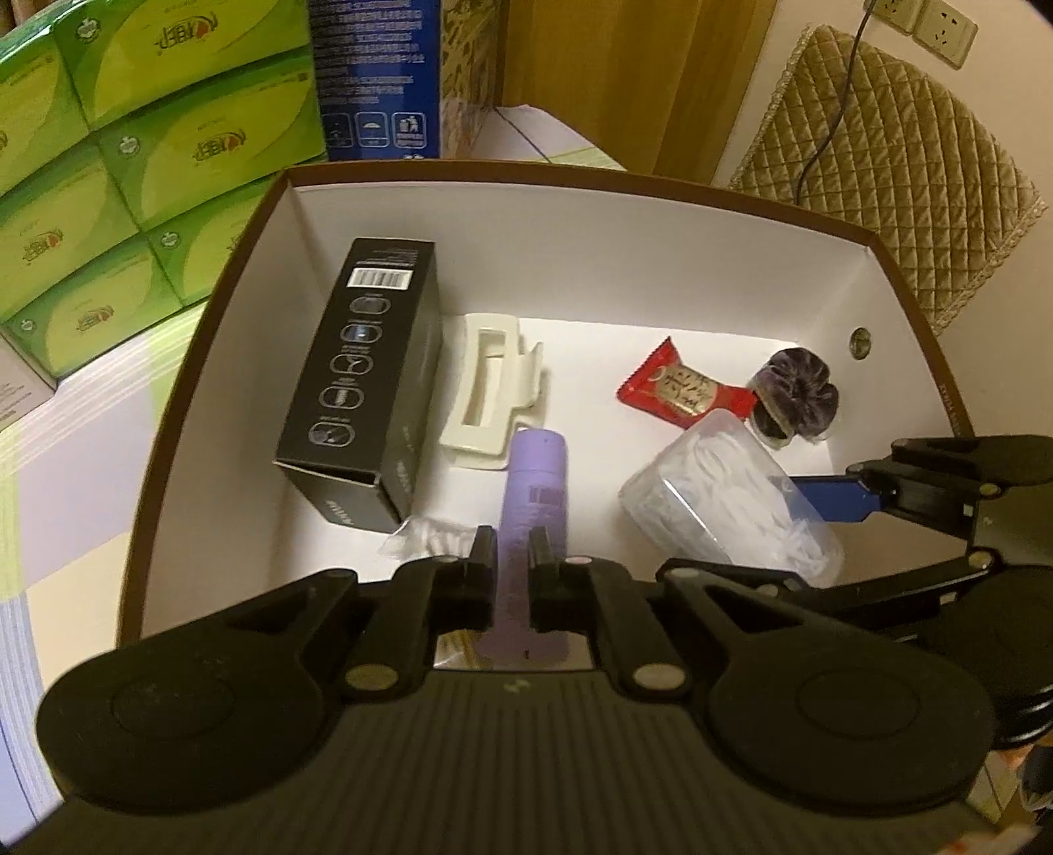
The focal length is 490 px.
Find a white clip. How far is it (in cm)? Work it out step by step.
Position in the image: (484, 417)
Endpoints: (482, 468), (513, 317)
Apparent span = sqrt((513 - 482)^2 + (468 - 317)^2) = 154 px
Actual span ≈ 8.6 cm
Depth = focal length * actual span / apparent span = 490 * 8.6 / 154 = 27.4 cm
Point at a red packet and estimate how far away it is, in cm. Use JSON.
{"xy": [663, 387], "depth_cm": 26.8}
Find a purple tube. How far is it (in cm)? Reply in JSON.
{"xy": [535, 491], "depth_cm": 22.6}
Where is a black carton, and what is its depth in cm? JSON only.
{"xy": [353, 435], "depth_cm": 17.5}
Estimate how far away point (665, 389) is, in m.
0.267
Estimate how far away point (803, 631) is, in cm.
6.3
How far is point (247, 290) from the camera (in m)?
0.182
